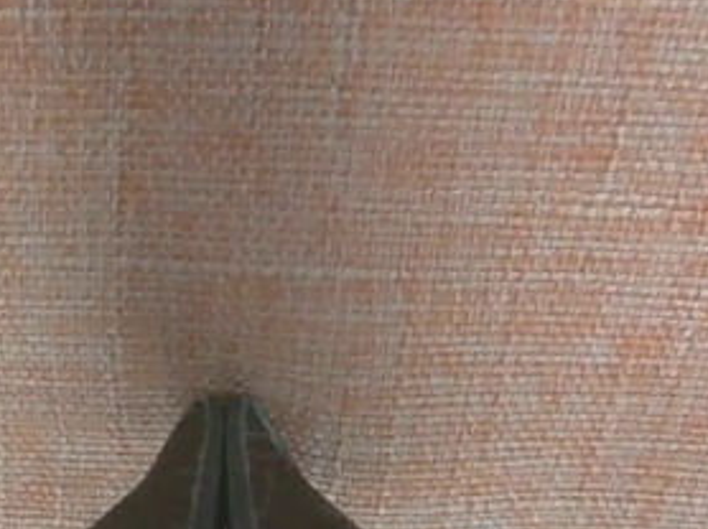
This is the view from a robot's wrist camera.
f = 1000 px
The scene depth at the spot at pixel column 266, row 158 is 13 cm.
From the viewpoint of this photo, the spot at pixel column 177, row 161 is 13 cm away.
The distance between the camera and the spot at pixel column 24, row 192 comes out to 13 cm.
